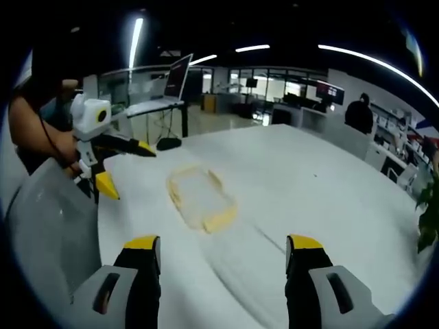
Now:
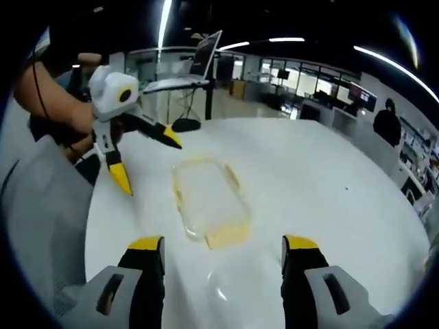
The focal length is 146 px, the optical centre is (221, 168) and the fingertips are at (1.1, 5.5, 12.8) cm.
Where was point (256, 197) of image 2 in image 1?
[237, 192]
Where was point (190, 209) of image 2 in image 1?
[185, 207]
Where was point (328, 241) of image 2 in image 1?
[311, 223]
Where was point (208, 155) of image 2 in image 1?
[192, 165]
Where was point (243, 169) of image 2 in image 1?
[225, 173]
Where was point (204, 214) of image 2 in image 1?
[198, 210]
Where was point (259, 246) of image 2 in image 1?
[248, 227]
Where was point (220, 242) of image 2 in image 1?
[216, 228]
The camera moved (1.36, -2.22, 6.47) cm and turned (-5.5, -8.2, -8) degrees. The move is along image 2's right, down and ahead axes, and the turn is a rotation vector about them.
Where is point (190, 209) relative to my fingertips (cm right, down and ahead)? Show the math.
Same point in image 1: (185, 207)
Lens distortion: small
Without the rotation = (185, 207) rotated by (5.5, 8.2, 8) degrees = (203, 188)
Disparity in y = 188 − 209 = -21 px
Pixels from centre = 188 − 168 = 20 px
Depth = (focal length × move down − pixels from centre × move ahead) / disparity = (146 × (-2.22) − 20 × 6.47) / (-21) = (-324.12 − 129.4) / (-21) = -453.52 / (-21) = 21.6 cm
Right of the camera ≈ -4.8 cm
Down from the camera ≈ 6.3 cm
Offset = (right, down, depth) − fingertips = (-4.8, 6.3, 21.6) − (1.1, 5.5, 12.8) = (-5.9, 0.8, 8.8) cm
Between the fingers? no
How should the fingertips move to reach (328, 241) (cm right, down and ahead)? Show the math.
Same point in image 1: (311, 223)
Lens distortion: too large to triangulate
Estimated depth ≈ 17.8 cm
Right of the camera ≈ 18.6 cm
Down from the camera ≈ 12.7 cm
Offset = (right, down, depth) − fingertips = (18.6, 12.7, 17.8) − (1.1, 5.5, 12.8) = (17.5, 7.2, 5.0) cm
Between the fingers? no
